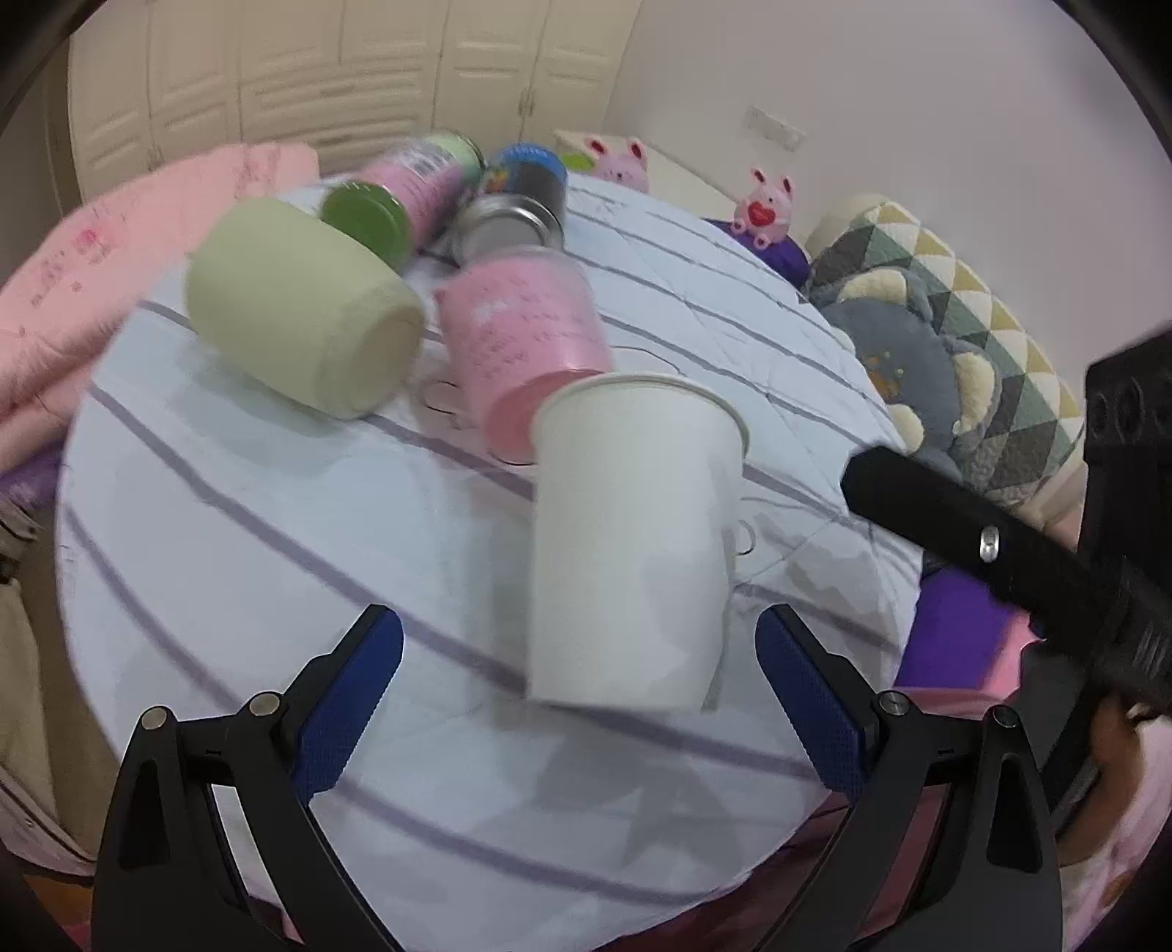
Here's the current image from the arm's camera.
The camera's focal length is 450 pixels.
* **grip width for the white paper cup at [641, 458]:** 5.4 cm
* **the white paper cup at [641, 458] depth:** 11.3 cm
